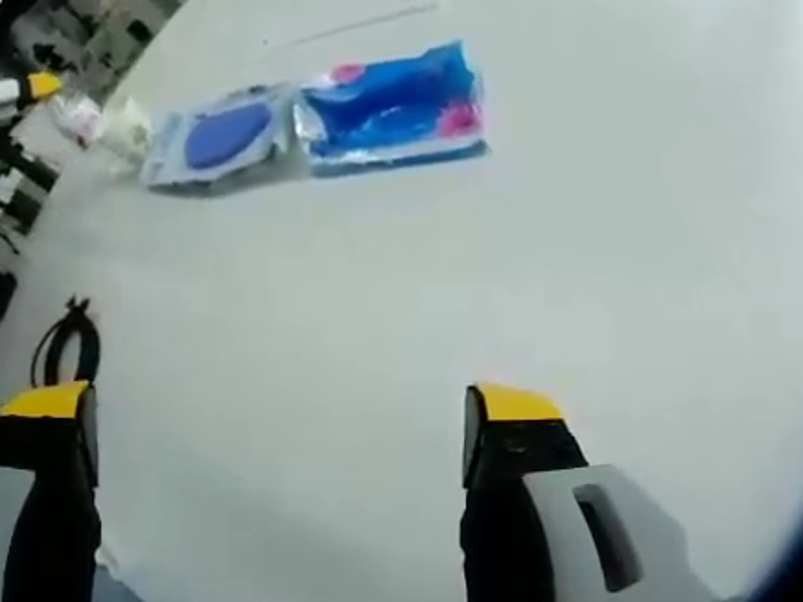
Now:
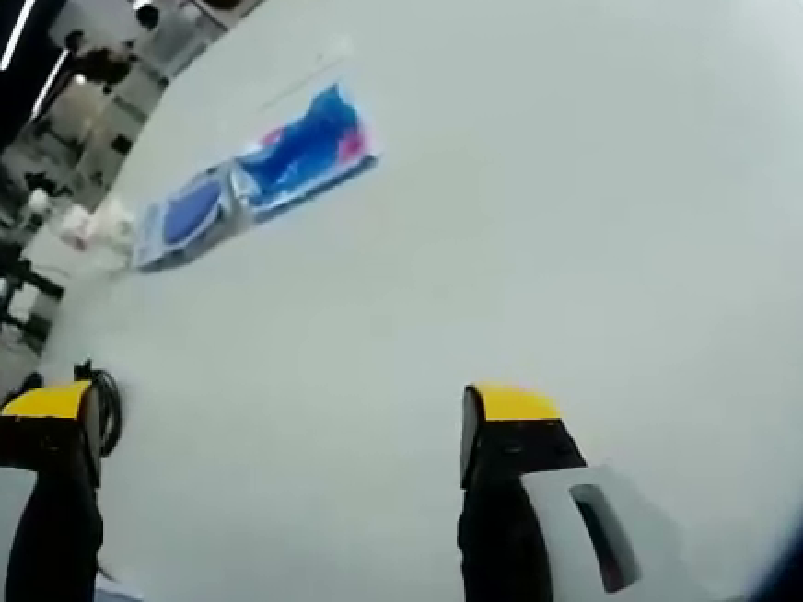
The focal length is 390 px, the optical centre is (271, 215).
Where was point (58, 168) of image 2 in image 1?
[68, 43]
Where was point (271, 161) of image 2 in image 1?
[349, 106]
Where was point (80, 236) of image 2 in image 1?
[85, 135]
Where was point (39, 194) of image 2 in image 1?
[45, 73]
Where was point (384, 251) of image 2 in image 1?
[486, 274]
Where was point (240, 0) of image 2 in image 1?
out of view
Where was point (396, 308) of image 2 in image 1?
[491, 353]
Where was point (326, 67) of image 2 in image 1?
[415, 10]
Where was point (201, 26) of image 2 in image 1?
out of view
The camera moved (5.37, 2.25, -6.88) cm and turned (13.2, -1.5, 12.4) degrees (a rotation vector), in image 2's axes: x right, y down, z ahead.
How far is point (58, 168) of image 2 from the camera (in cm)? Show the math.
Match in image 1: (68, 43)
Lens distortion: too large to triangulate
Estimated depth ≈ 492.3 cm
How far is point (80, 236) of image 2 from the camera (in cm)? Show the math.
Match in image 1: (85, 135)
Lens distortion: too large to triangulate
Estimated depth ≈ 52.1 cm
